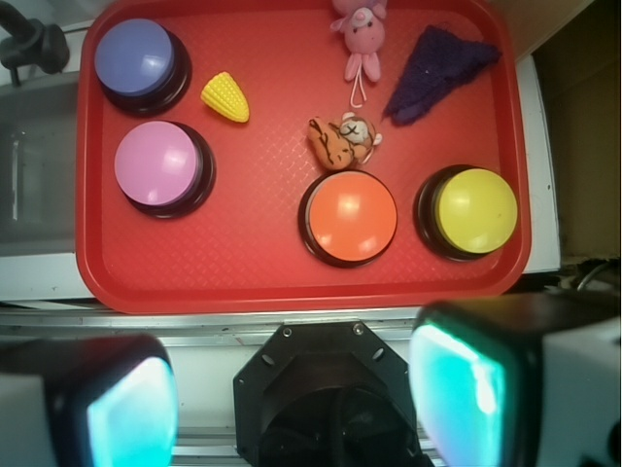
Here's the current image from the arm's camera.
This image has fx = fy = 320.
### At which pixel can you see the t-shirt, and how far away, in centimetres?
Not in view

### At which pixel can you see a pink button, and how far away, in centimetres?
<159, 164>, 25 cm

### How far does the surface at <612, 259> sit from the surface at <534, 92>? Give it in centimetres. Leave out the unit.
18

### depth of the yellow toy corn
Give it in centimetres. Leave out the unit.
27

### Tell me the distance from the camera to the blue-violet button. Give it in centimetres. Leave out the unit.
26

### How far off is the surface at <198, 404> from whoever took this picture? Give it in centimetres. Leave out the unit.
28

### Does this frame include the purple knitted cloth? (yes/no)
Yes

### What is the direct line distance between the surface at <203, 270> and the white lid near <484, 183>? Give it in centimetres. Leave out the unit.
White lid not visible

